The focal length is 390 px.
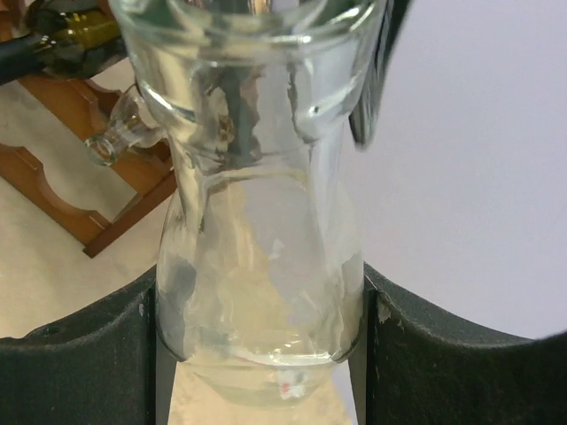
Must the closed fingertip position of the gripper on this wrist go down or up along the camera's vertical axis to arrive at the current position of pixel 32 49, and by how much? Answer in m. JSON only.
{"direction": "up", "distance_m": 0.152}

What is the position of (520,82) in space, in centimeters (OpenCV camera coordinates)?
(33.2, -18.2, 55.3)

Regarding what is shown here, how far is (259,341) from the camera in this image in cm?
10.3

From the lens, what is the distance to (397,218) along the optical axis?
64.1 cm

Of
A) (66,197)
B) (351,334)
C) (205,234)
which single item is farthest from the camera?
(66,197)

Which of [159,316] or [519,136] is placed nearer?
[159,316]

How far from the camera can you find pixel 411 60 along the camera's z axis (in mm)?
620

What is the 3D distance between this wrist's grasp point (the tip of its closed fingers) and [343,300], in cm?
4.8

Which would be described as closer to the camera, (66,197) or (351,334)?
(351,334)

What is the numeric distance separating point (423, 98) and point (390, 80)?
63 mm

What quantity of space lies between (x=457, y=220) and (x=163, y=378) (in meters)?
0.578

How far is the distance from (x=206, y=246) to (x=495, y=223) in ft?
1.921

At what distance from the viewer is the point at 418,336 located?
70 mm

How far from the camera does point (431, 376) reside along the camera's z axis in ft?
0.209

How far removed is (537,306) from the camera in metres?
0.554

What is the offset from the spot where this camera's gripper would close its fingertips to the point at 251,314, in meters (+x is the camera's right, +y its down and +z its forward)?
(0.000, 0.009, -0.049)

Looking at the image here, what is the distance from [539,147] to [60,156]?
637 mm

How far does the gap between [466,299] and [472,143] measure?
0.236 m

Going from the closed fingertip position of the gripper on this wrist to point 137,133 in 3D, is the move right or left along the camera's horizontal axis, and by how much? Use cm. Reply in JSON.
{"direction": "left", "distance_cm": 13.0}

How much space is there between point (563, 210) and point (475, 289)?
16.0 centimetres

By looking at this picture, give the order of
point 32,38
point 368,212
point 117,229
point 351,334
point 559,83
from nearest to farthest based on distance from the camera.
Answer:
point 351,334 → point 32,38 → point 117,229 → point 559,83 → point 368,212

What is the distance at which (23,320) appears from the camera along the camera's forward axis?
1.124 feet

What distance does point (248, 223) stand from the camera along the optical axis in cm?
8.8

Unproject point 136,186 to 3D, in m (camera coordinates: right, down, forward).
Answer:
(-0.144, -0.026, 0.371)

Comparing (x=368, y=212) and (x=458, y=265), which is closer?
(x=458, y=265)

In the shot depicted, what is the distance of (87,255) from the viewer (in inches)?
16.83

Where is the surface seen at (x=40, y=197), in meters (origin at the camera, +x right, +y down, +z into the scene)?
(-0.261, -0.016, 0.398)
